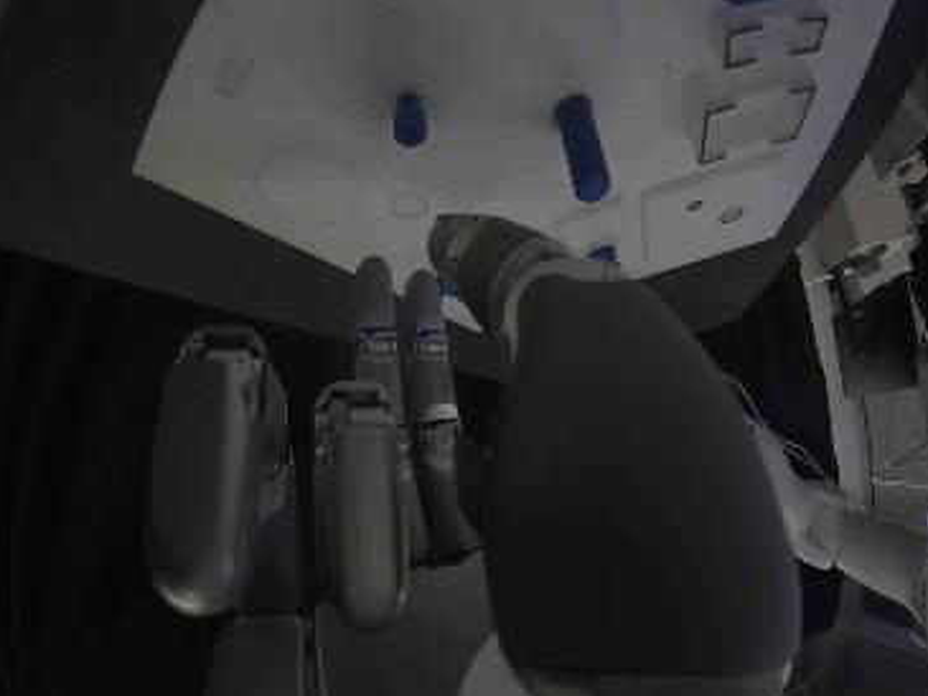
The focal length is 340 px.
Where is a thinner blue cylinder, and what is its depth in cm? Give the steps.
Position in the image: (588, 171)
Opposite edges: (570, 98), (596, 202)
Span in the image = sqrt((596 - 570)^2 + (202 - 98)^2) = 107 px
Actual span ≈ 4.0 cm
Depth = focal length * actual span / span in the image = 340 * 4.0 / 107 = 12.7 cm
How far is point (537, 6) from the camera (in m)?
0.092
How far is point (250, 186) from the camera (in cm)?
14.9
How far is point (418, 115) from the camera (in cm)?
11.6
